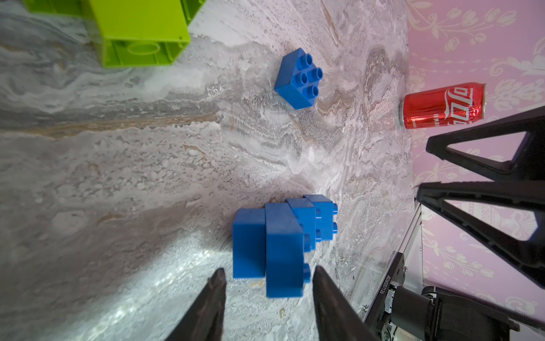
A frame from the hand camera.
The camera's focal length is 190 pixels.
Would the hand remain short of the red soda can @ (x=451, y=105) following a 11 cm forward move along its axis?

yes

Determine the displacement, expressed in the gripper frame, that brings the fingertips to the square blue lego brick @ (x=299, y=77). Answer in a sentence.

It's 2.2 cm right, 7.9 cm up and 9.7 cm forward.

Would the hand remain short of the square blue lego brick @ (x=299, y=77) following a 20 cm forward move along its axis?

no

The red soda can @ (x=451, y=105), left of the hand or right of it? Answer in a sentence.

For the red soda can @ (x=451, y=105), it's right.

